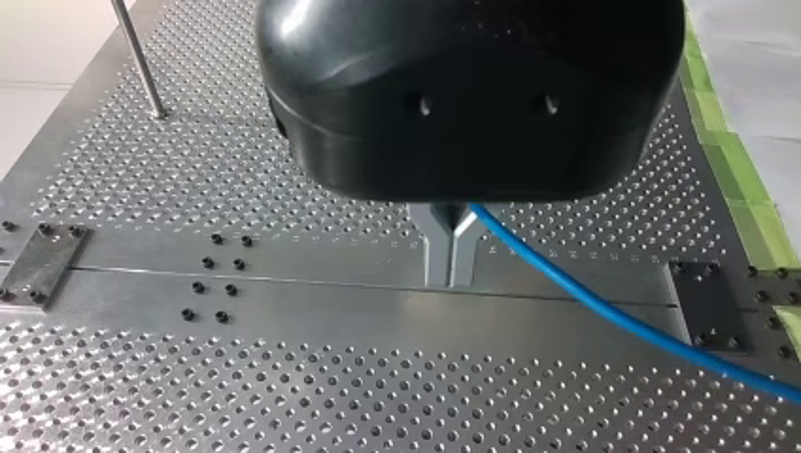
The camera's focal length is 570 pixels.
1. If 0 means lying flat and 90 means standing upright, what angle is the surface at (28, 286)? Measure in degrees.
About 4 deg.
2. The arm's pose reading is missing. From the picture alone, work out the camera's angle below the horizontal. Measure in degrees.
About 48 deg.
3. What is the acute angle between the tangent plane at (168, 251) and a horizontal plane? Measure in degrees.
About 0 deg.
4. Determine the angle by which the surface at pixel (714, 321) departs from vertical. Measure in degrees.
About 87 deg.
